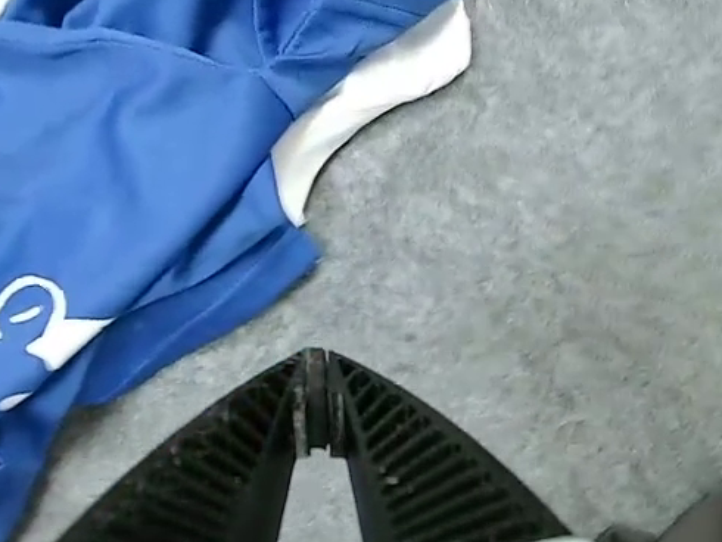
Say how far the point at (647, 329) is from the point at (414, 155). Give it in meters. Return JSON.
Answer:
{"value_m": 0.131}
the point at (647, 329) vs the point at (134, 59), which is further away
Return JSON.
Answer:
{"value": "point at (647, 329)"}
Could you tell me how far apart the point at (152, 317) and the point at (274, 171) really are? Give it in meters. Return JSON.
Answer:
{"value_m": 0.074}
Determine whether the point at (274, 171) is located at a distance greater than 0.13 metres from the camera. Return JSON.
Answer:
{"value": true}
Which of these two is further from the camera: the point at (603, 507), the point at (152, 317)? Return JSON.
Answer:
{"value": "point at (603, 507)"}
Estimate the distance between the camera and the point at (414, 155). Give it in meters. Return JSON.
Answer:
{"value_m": 0.296}
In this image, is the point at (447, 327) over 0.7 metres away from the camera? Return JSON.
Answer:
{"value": false}
